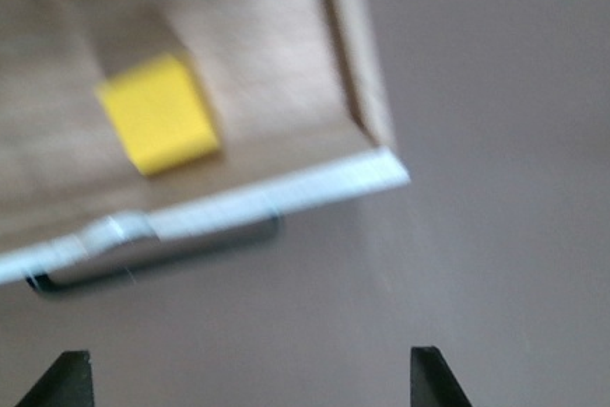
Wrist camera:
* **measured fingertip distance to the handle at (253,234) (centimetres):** 30
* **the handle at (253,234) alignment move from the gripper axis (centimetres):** left: 2, down: 4
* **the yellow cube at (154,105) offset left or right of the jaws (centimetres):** left: 7
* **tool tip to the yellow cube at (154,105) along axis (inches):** 7
